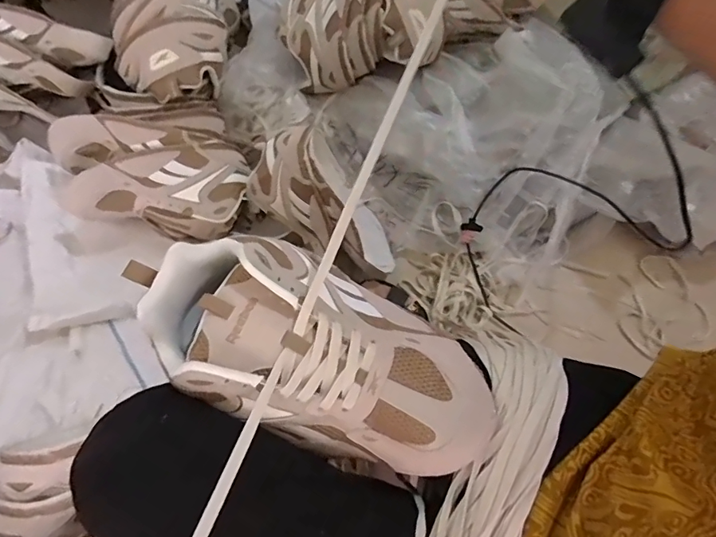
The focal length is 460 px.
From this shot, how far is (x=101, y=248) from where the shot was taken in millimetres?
706

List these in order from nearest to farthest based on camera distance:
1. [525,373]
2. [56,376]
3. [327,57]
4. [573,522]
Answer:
1. [573,522]
2. [525,373]
3. [56,376]
4. [327,57]

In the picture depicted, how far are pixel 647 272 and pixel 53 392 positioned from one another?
92.4 cm

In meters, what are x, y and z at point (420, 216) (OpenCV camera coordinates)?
(0.105, -0.087, 0.761)

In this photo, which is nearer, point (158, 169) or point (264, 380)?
point (264, 380)

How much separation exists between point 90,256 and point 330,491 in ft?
1.858

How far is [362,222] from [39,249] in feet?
1.607

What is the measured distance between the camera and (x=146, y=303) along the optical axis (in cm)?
35.0

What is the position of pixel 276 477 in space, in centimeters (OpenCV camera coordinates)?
(-5.7, 14.5, 31.5)

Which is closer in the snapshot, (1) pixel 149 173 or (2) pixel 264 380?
(2) pixel 264 380

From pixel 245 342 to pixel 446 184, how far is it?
20.36 inches

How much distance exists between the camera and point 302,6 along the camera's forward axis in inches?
28.49

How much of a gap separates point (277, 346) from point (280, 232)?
0.458 metres

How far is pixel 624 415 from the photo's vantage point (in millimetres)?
337

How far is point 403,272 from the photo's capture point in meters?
0.773

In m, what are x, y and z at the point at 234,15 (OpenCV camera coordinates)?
(-0.217, -0.446, 0.803)

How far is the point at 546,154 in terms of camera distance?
70.2cm

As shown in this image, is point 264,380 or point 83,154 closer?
point 264,380

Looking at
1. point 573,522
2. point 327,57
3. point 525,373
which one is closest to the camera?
point 573,522

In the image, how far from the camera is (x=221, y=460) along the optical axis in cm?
29.7

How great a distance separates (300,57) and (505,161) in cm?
36.8

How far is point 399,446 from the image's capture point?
0.334 meters

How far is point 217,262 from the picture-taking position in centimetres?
38.3
